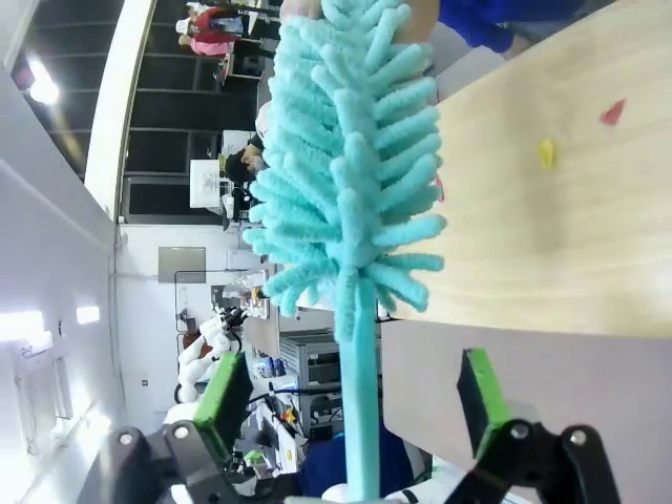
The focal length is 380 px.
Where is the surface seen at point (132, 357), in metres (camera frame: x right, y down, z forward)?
(-3.250, 1.576, 5.339)

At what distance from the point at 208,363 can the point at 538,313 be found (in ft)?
7.29

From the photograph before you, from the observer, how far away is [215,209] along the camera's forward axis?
498.9cm

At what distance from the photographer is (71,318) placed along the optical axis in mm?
3236

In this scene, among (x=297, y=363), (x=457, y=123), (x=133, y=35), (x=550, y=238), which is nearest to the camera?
(x=550, y=238)

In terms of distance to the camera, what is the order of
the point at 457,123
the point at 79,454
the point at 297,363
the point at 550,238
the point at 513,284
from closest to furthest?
the point at 550,238
the point at 513,284
the point at 457,123
the point at 297,363
the point at 79,454

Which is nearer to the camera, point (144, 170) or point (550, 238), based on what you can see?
point (550, 238)

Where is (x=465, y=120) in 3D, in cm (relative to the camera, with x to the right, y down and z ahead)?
(10.6, -11.3, 28.4)

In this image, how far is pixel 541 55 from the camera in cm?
20.7

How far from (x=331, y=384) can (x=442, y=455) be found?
5.189ft

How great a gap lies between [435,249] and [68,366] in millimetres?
3959

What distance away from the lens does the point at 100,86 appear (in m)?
4.49

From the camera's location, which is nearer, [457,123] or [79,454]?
[457,123]

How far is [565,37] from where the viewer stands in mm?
187

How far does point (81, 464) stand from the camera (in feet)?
8.42

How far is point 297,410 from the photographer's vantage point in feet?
7.14

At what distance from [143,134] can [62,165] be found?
2.73 metres

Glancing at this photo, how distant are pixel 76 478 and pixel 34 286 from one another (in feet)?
5.67

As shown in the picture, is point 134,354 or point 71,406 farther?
point 134,354

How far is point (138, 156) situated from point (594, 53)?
20.672ft

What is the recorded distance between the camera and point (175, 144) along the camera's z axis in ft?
18.10

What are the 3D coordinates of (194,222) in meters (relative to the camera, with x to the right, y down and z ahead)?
(-2.285, -0.595, 5.837)

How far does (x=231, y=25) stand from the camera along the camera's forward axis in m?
3.13
